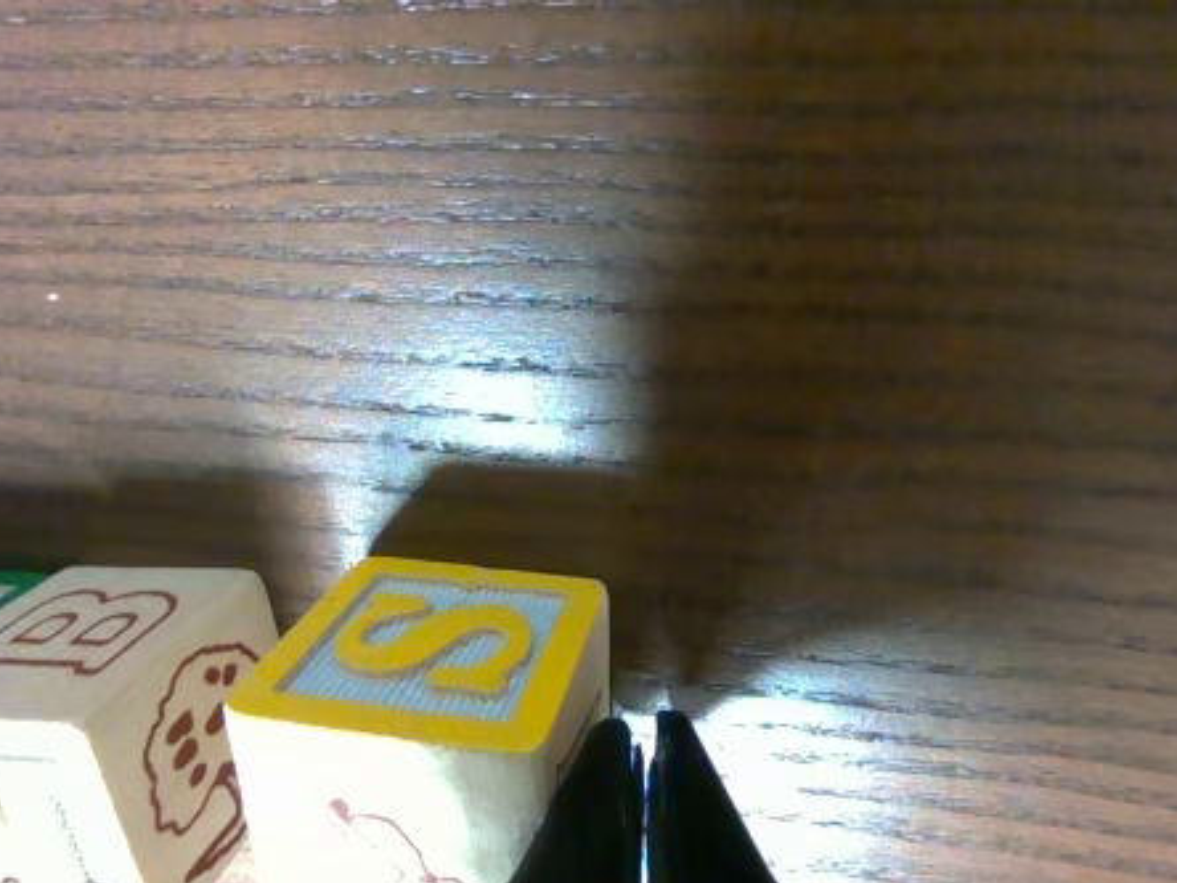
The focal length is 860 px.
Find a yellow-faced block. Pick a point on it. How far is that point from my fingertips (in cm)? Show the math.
Where the fingertips would meet: pixel (626, 789), depth ≈ 9.5 cm
Yellow-faced block: pixel (414, 711), depth ≈ 7.7 cm
Ahead = object depth - fingertip depth = 7.7 - 9.5 = -1.8 cm
Right of the fingertips ≈ -1.9 cm
Down from the fingertips ≈ -1.4 cm
Straight-line distance = √(ahead² + right² + down²) = √((-1.8)² + (-1.9)² + (-1.4)²) = 3.0 cm
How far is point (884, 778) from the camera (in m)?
0.101
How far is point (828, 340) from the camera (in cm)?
8.3
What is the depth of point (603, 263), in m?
0.085
